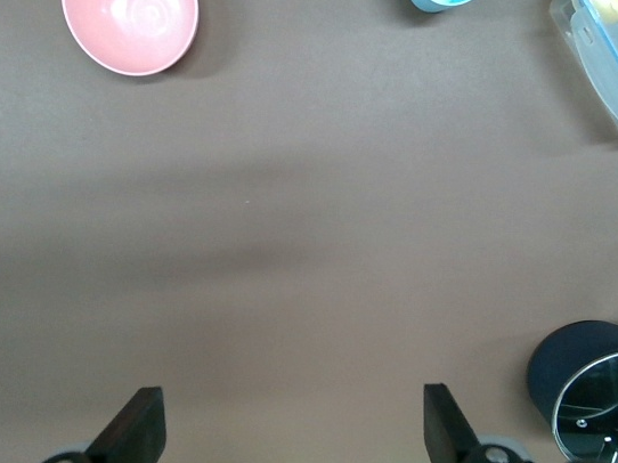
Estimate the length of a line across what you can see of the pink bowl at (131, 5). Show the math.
Physical size ≈ 13.4 cm
Opposite edges: (65, 15), (197, 15)
Size in the image = 197 − 65 = 132 px
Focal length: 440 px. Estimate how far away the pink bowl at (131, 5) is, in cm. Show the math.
Distance from the camera = focal length × physical size ÷ size in the image = 440 × 13.4 ÷ 132 = 44.7 cm
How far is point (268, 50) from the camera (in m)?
0.492
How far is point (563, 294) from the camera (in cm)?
56.7
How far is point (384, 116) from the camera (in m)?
0.510
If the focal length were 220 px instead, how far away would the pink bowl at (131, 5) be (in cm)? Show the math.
Distance from the camera = focal length × physical size ÷ size in the image = 220 × 13.4 ÷ 132 = 22.3 cm
